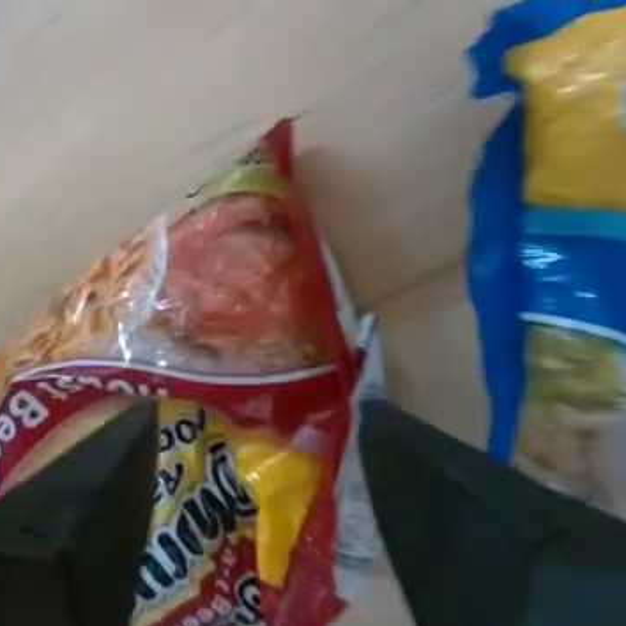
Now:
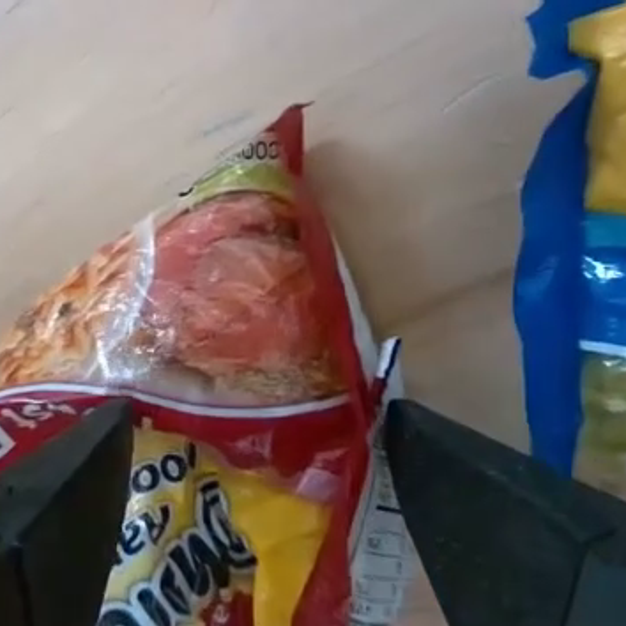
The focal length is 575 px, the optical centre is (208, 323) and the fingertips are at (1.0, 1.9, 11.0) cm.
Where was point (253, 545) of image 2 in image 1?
[256, 495]
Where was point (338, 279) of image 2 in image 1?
[323, 266]
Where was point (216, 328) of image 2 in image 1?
[222, 309]
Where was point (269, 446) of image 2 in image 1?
[268, 409]
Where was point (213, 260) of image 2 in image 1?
[217, 252]
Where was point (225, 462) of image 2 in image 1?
[230, 423]
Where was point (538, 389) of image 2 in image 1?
[490, 354]
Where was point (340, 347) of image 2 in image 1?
[326, 323]
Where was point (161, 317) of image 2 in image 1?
[175, 301]
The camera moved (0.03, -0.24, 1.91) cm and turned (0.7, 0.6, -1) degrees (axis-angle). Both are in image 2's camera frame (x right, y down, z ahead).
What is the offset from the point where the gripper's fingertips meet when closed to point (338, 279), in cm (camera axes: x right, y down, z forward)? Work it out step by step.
In image 1: (323, 266)
Lens distortion: small
Without the rotation = (323, 266) rotated by (-0.7, -0.6, 1) degrees = (318, 275)
Disparity in x = 318 - 338 = -20 px
Pixels from centre = 318 - 208 = 110 px
Depth = (focal length · move right - pixels from centre · move ahead) / disparity = (575 · 0.03 - 110 · 1.91) / (-20) = (17.25 - 210.1) / (-20) = -192.85 / (-20) = 9.6 cm
Right of the camera = (x - centre x) · depth / focal length = (338 - 208) · 9.6 / 575 = 2.2 cm
Down from the camera = (y - centre y) · depth / focal length = (279 - 323) · 9.6 / 575 = -0.7 cm
Offset = (right, down, depth) - fingertips = (2.2, -0.7, 9.6) - (1.0, 1.9, 11.0) = (1.2, -2.6, -1.4) cm
Would closing now pinch that exact spot? no
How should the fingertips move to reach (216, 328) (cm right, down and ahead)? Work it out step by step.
In image 1: (222, 309)
Lens distortion: small
Without the rotation = (222, 309) rotated by (-0.7, -0.6, 1) degrees = (216, 316)
Disparity in y = 316 - 328 = -12 px
Pixels from centre = 316 - 323 = -7 px
Depth = (focal length · move down - pixels from centre · move ahead) / disparity = (575 · (-0.24) - (-7) · 1.91) / (-12) = (-138 - (-13.37)) / (-12) = -124.63 / (-12) = 10.4 cm
Right of the camera = (x - centre x) · depth / focal length = (216 - 208) · 10.4 / 575 = 0.1 cm
Down from the camera = (y - centre y) · depth / focal length = (328 - 323) · 10.4 / 575 = 0.1 cm
Offset = (right, down, depth) - fingertips = (0.1, 0.1, 10.4) - (1.0, 1.9, 11.0) = (-0.9, -1.8, -0.6) cm
Would closing now pinch that exact spot? no
